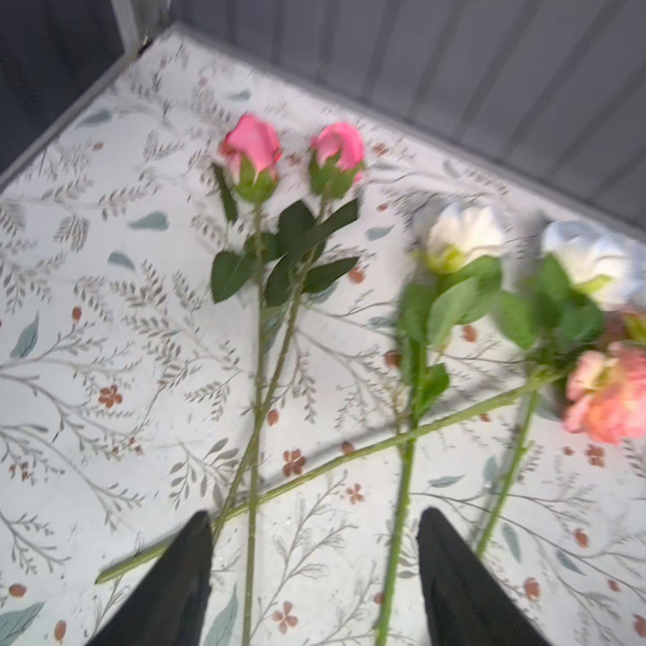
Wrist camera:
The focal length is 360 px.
**Question:** Relative to the pink rose at (x=617, y=384), is the gripper on the right or the left in this photo?
**Answer:** left

**Question:** Which side of the gripper jaws is the white rose at (x=599, y=259) on in the image, right or left?
**Answer:** right

**Question:** If the robot picked up the white rose at (x=599, y=259) and carried it over to the pink rose at (x=617, y=384), would it move up or down in the image?
**Answer:** down

